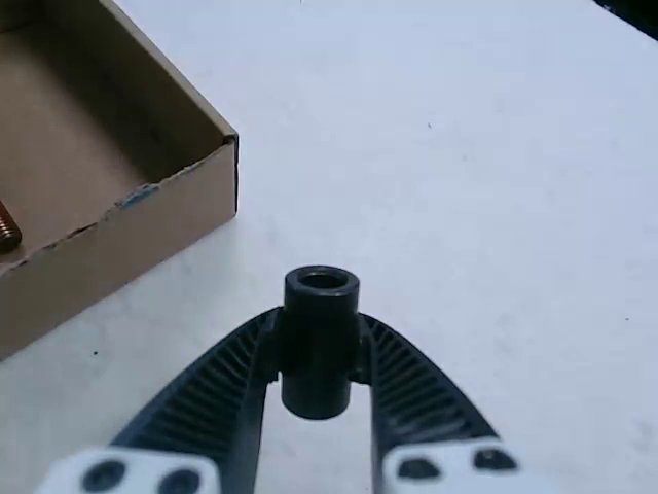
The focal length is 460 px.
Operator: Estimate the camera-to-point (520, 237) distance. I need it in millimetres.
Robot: 231 mm
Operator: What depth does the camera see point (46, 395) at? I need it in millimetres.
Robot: 168 mm
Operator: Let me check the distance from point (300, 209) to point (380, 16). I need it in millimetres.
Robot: 156 mm
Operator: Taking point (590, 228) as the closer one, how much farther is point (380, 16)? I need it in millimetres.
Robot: 57 mm
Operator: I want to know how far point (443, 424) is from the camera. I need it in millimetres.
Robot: 88 mm
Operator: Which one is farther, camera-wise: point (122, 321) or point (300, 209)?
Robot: point (300, 209)
